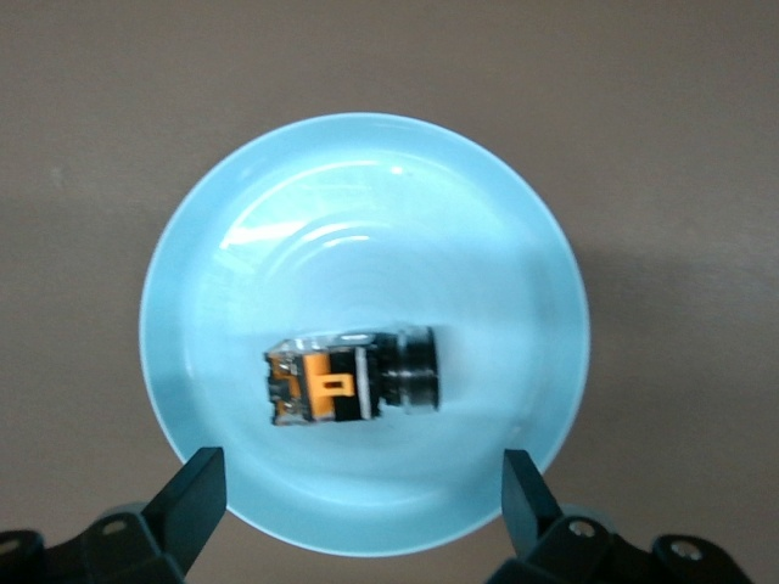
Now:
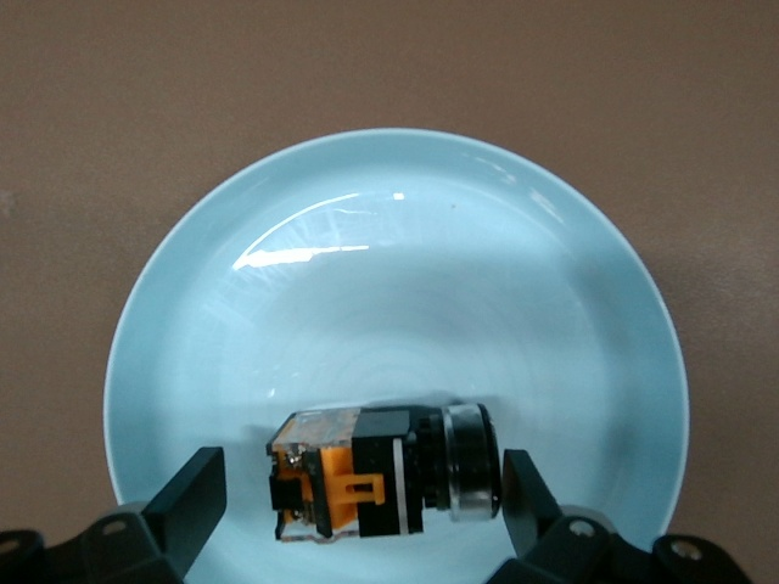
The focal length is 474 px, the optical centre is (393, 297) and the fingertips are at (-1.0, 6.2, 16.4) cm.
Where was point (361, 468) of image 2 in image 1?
[334, 369]
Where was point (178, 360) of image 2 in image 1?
[195, 298]
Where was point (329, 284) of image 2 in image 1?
[314, 239]
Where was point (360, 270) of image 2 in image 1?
[340, 229]
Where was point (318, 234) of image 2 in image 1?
[304, 198]
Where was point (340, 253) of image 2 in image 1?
[322, 214]
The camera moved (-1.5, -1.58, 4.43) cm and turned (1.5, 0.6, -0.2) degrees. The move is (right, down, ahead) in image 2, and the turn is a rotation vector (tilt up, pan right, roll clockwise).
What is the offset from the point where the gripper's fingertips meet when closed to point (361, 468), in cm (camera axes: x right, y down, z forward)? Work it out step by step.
Same point in image 1: (334, 369)
Lens distortion: small
Without the rotation = (334, 369) rotated by (-1.5, -0.6, 0.2) degrees = (328, 382)
Disparity in y = 382 - 468 = -86 px
Pixels from centre = 382 - 297 = 85 px
Depth = (focal length * move down - pixels from centre * move ahead) / disparity = (474 * (-1.58) - 85 * 4.43) / (-86) = (-748.92 - 376.55) / (-86) = -1125.47 / (-86) = 13.1 cm
Right of the camera = (x - centre x) * depth / focal length = (361 - 393) * 13.1 / 474 = -0.9 cm
Down from the camera = (y - centre y) * depth / focal length = (468 - 297) * 13.1 / 474 = 4.7 cm
Offset = (right, down, depth) - fingertips = (-0.9, 4.7, 13.1) - (-1.0, 6.2, 16.4) = (0.1, -1.5, -3.3) cm
Would the fingertips close on that exact spot? maybe
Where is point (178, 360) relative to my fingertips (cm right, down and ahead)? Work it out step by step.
Same point in image 1: (195, 298)
Lens distortion: small
Without the rotation = (195, 298) rotated by (-1.5, -0.6, 0.2) degrees = (189, 310)
Disparity in y = 310 - 360 = -50 px
Pixels from centre = 310 - 297 = 13 px
Depth = (focal length * move down - pixels from centre * move ahead) / disparity = (474 * (-1.58) - 13 * 4.43) / (-50) = (-748.92 - 57.59) / (-50) = -806.51 / (-50) = 16.1 cm
Right of the camera = (x - centre x) * depth / focal length = (178 - 393) * 16.1 / 474 = -7.3 cm
Down from the camera = (y - centre y) * depth / focal length = (360 - 297) * 16.1 / 474 = 2.1 cm
Offset = (right, down, depth) - fingertips = (-7.3, 2.1, 16.1) - (-1.0, 6.2, 16.4) = (-6.3, -4.1, -0.3) cm
Would the fingertips close on that exact spot? no
